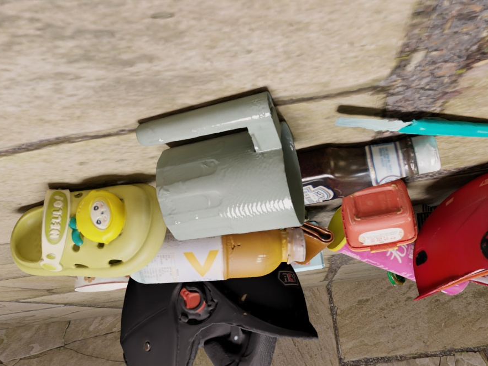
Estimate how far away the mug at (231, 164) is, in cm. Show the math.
Edge pixels: (156, 189), (297, 155)
Physical size across the view ~ 11.4 cm
Apparent size = sqrt((297 - 156)**2 + (189 - 155)**2) = 145 px
Focal length ~ 510 px
Depth = focal length * physical size / apparent size = 510 * 11.4 / 145 = 40.1 cm
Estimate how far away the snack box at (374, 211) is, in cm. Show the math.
Edge pixels: (343, 228), (413, 209)
Physical size across the view ~ 9.2 cm
Apparent size = sqrt((413 - 343)**2 + (228 - 209)**2) = 73 px
Depth = focal length * physical size / apparent size = 510 * 9.2 / 73 = 64.3 cm
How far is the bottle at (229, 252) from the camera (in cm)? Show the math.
Edge pixels: (140, 270), (304, 261)
Physical size across the view ~ 17.8 cm
Apparent size = sqrt((304 - 140)**2 + (270 - 261)**2) = 164 px
Depth = focal length * physical size / apparent size = 510 * 17.8 / 164 = 55.4 cm
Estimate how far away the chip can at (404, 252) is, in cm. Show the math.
Edge pixels: (328, 225), (463, 289)
Physical size across the view ~ 22.0 cm
Apparent size = sqrt((463 - 328)**2 + (289 - 225)**2) = 149 px
Depth = focal length * physical size / apparent size = 510 * 22.0 / 149 = 75.3 cm
